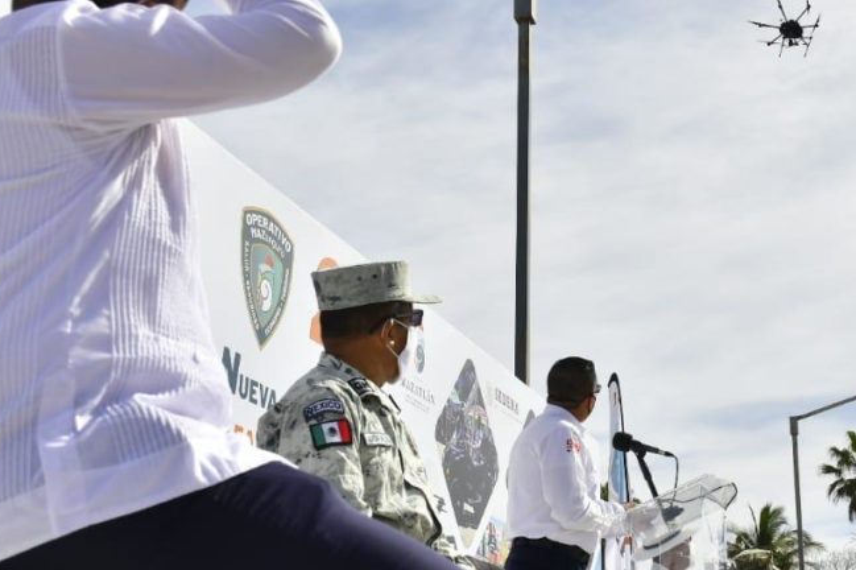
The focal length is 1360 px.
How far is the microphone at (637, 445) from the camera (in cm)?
671.9
